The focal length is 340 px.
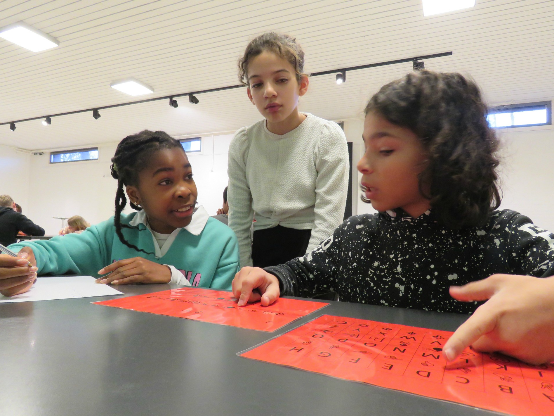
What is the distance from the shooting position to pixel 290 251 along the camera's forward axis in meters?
1.18

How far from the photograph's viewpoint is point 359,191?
509cm

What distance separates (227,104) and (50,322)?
487 cm

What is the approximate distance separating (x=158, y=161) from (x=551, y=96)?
5.23 m

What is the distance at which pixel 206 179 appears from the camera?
21.3 feet

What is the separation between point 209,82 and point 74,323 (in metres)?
4.22

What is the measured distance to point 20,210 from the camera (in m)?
5.84

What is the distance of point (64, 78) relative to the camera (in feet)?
14.0

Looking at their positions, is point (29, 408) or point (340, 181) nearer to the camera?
point (29, 408)

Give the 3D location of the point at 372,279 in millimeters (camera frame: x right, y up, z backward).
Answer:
(208, -156, -742)

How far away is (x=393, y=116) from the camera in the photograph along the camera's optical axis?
68 cm

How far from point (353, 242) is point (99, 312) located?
539 mm

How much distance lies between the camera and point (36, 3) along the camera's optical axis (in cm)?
289

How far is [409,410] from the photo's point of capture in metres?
0.24

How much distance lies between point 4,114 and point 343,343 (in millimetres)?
7095

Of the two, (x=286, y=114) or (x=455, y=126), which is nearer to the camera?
(x=455, y=126)

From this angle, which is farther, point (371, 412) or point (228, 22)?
point (228, 22)

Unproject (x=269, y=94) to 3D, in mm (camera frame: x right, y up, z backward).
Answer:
(-22, 361, -1088)

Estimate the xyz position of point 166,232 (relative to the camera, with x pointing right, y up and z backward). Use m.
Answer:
(-0.35, -0.08, -1.11)

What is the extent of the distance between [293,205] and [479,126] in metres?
0.62

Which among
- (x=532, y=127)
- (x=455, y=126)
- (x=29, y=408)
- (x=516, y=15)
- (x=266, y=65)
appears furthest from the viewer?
(x=532, y=127)

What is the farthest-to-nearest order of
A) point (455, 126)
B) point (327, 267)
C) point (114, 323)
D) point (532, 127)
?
point (532, 127), point (327, 267), point (455, 126), point (114, 323)

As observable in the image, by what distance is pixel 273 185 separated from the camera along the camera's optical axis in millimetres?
1213
